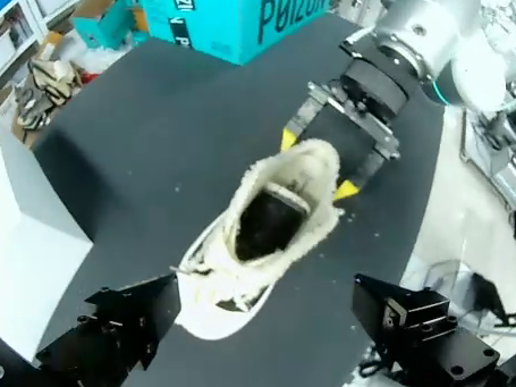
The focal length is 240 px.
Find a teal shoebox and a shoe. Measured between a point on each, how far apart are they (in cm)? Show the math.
Teal shoebox: at (211, 7), depth ≈ 29.1 cm
Shoe: at (279, 215), depth ≈ 23.1 cm
Gap across the image ≈ 33.6 cm
Depth gap = 29.1 − 23.1 = 6.0 cm
Distance = √(gap across the image² + depth gap²) = √(33.6² + 6.0²) = 34.1 cm
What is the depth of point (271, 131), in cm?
35.0
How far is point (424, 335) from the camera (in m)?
0.053
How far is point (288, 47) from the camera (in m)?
0.443
